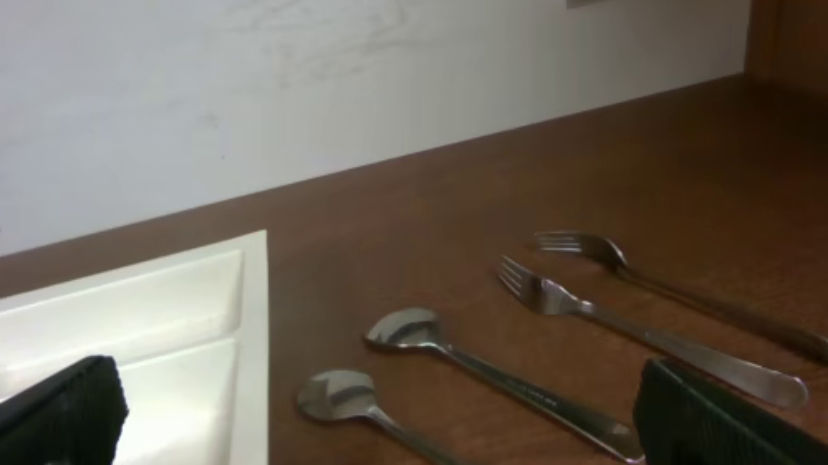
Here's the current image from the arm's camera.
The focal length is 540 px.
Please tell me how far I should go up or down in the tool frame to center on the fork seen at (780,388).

Moving 5.4 in down aligns it.

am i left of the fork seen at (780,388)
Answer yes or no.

yes

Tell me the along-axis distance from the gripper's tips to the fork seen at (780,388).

About 5.4 in, forward only.

